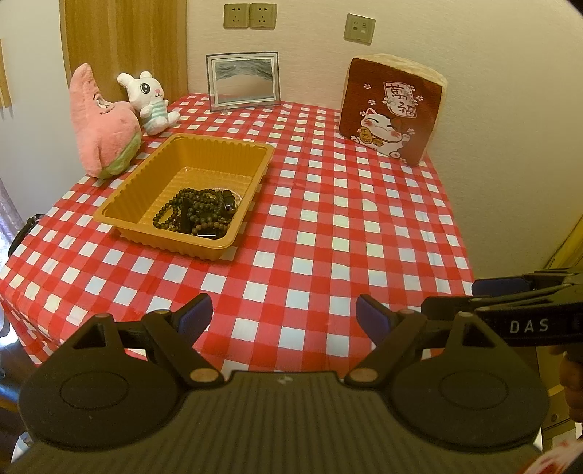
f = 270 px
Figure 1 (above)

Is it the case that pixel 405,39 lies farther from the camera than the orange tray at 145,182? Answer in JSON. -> {"result": true}
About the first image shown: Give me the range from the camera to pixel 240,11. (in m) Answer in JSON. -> {"result_m": 0.635}
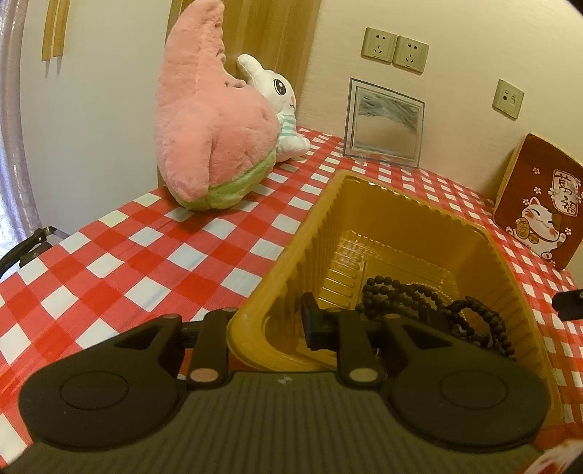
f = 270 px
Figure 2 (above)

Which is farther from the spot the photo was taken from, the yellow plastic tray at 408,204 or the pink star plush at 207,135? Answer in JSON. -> {"result": "yellow plastic tray"}
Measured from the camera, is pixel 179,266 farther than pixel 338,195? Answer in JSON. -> {"result": false}
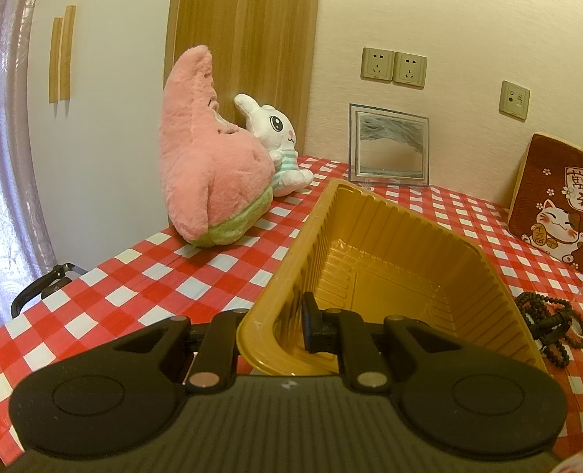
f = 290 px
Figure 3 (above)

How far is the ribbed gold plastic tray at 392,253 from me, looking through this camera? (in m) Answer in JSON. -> {"result_m": 0.322}
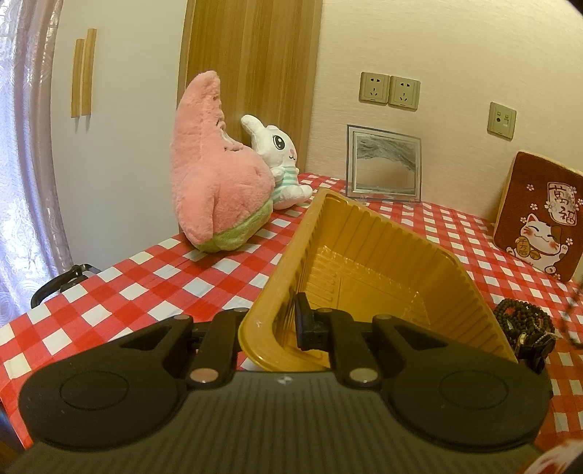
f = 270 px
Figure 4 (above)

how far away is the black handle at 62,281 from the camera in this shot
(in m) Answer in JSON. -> {"result_m": 0.356}
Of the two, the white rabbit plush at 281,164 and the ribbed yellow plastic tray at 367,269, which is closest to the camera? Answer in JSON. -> {"result": "ribbed yellow plastic tray"}
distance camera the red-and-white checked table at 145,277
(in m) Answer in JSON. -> {"result_m": 0.293}
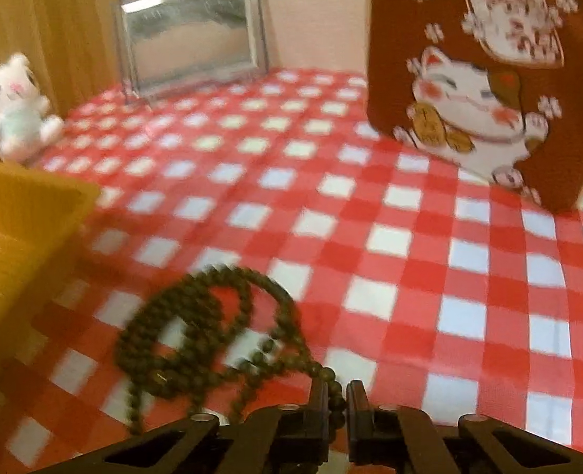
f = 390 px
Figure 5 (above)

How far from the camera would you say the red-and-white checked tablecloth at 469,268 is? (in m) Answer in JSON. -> {"result_m": 0.238}
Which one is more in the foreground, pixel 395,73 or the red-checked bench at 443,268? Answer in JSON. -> {"result": "red-checked bench at 443,268"}
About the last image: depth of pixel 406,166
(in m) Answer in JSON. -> {"result_m": 0.339}
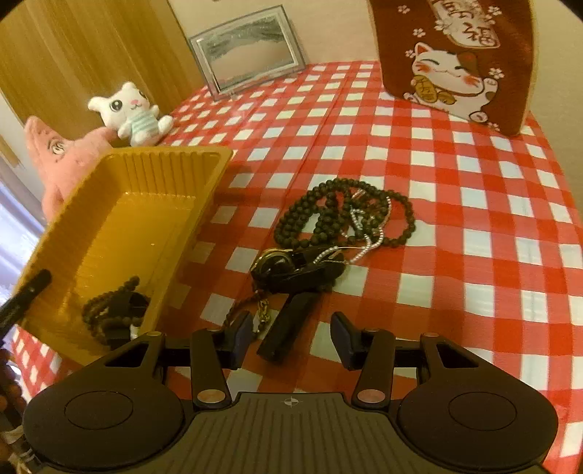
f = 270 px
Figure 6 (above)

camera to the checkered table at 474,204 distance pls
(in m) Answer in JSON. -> {"result_m": 0.219}
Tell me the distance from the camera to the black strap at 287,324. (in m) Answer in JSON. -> {"result_m": 0.195}
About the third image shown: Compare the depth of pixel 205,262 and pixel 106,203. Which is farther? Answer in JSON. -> {"result": "pixel 106,203"}
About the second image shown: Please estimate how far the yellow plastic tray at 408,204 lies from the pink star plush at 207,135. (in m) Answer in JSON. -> {"result_m": 0.222}
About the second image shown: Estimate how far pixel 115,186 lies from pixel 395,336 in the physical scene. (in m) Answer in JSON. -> {"result_m": 0.473}
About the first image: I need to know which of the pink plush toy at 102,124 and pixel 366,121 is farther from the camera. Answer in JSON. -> {"result": "pixel 366,121"}
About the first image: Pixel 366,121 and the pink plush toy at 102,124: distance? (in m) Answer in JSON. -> {"result_m": 0.590}
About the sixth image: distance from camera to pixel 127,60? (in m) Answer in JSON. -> {"result_m": 0.439}
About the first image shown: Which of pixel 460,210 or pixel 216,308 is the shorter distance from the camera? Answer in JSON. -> {"result": "pixel 216,308"}
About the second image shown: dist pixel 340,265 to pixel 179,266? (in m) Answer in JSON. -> {"result_m": 0.152}
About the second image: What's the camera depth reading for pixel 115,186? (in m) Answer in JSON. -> {"result_m": 0.400}
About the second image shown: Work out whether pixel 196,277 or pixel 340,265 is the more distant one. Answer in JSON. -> {"result": "pixel 340,265"}
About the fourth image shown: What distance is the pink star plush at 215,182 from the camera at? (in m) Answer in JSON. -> {"result_m": 0.299}
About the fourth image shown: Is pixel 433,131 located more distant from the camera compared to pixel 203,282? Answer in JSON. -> {"result": true}
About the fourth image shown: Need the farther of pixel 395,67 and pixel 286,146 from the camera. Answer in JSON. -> {"result": "pixel 395,67"}
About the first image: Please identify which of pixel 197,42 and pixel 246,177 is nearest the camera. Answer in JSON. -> {"result": "pixel 246,177"}
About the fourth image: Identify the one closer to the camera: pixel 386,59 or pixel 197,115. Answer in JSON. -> {"result": "pixel 197,115"}
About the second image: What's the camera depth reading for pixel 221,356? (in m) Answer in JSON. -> {"result_m": 0.069}
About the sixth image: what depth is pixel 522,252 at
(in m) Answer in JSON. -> {"result_m": 0.177}
